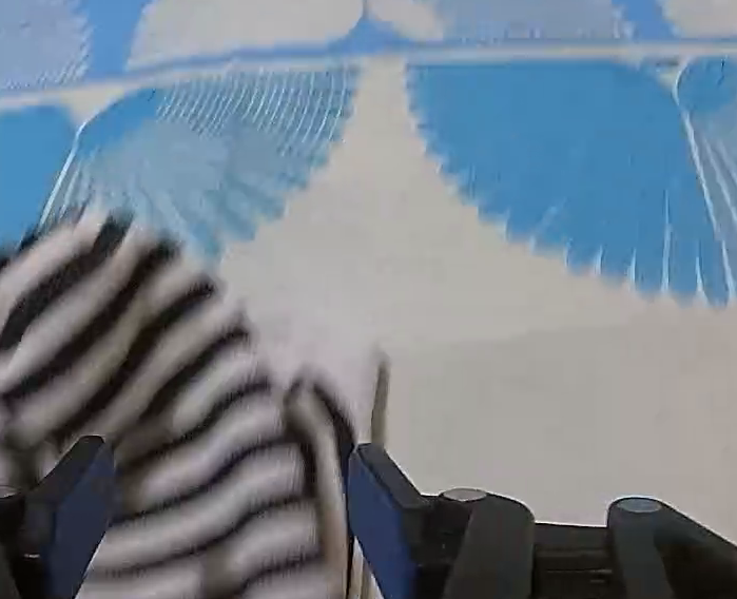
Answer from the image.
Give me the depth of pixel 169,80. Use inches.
Maybe 15.5 inches.
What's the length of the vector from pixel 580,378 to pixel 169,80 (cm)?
Around 25.7 centimetres, point to point.
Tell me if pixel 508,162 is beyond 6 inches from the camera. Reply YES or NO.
YES
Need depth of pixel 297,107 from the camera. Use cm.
Pixel 297,107 sits about 37.3 centimetres away.
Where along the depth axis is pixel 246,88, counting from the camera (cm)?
Its depth is about 38.5 centimetres.
